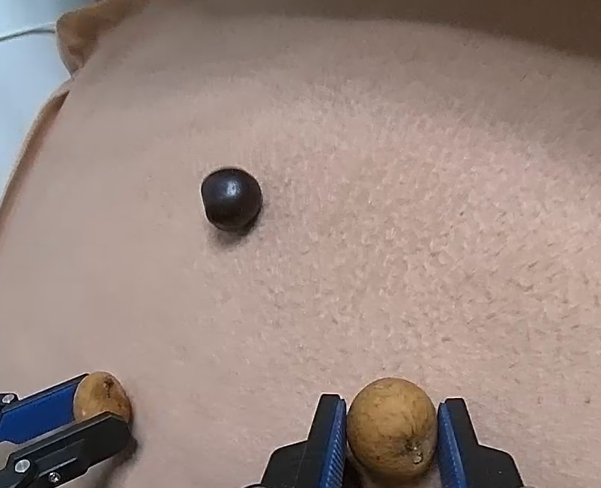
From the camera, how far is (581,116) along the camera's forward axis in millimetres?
128

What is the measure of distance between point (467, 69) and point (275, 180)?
0.289 ft

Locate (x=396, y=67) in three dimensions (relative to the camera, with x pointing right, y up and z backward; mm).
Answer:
(36, 72, -175)

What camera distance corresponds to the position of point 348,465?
0.444 ft

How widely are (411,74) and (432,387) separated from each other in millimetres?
118

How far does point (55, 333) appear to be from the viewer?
0.251 m

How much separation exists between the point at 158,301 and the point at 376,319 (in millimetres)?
109

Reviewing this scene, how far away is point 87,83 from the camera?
1.102ft

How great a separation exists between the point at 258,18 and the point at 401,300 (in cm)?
17.8

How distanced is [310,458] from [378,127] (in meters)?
0.123

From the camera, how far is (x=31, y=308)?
27.8 centimetres

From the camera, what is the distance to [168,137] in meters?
0.243

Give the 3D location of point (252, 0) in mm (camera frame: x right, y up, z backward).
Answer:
(-33, 141, -242)

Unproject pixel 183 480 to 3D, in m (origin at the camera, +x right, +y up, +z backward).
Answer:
(-0.052, -0.095, -0.169)

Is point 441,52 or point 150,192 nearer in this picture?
point 441,52

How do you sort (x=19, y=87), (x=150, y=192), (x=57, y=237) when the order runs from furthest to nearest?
(x=19, y=87) > (x=57, y=237) > (x=150, y=192)

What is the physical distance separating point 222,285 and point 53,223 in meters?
0.179

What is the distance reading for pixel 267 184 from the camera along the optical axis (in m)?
0.192

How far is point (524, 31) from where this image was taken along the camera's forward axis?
0.148 meters

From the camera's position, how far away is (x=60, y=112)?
351 mm

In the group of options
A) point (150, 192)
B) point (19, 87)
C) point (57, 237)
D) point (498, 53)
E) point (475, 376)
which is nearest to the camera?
point (475, 376)

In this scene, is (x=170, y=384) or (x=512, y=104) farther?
(x=170, y=384)

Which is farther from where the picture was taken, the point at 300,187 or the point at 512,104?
the point at 300,187
